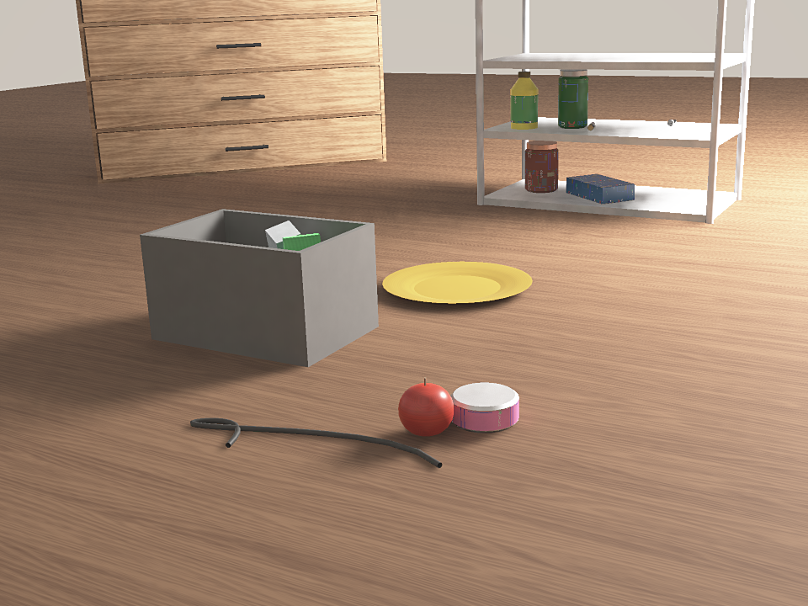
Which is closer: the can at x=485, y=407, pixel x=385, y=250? the can at x=485, y=407
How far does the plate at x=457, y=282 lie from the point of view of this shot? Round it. 1.8 meters
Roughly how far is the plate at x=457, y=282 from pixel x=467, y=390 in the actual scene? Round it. 0.6 meters
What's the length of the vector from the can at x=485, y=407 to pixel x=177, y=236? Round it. 0.7 meters
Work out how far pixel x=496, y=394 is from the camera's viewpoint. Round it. 1.2 meters
